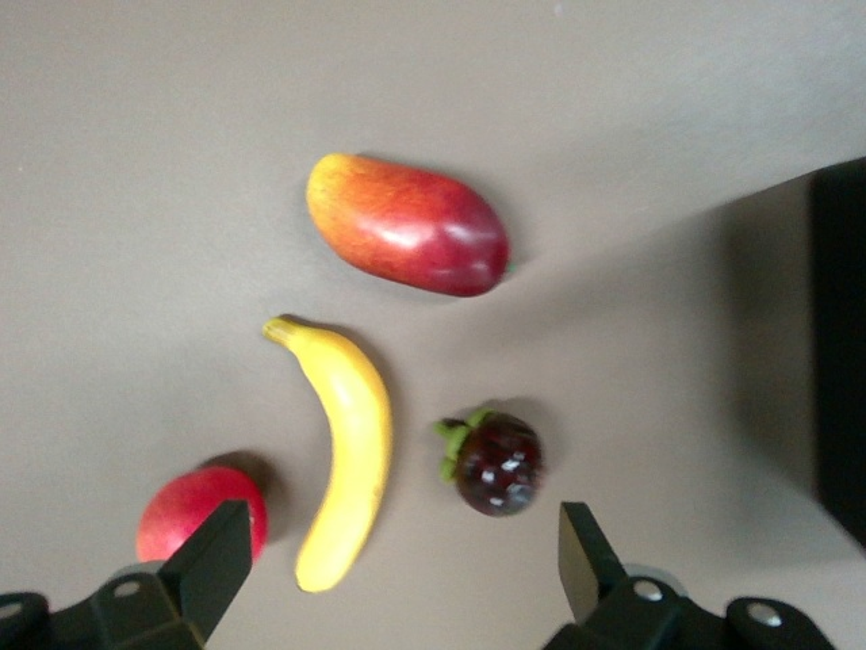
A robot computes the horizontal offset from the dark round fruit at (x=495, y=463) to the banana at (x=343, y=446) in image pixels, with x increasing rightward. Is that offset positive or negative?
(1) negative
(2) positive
1
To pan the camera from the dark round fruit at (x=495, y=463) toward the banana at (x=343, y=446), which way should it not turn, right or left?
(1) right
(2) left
1
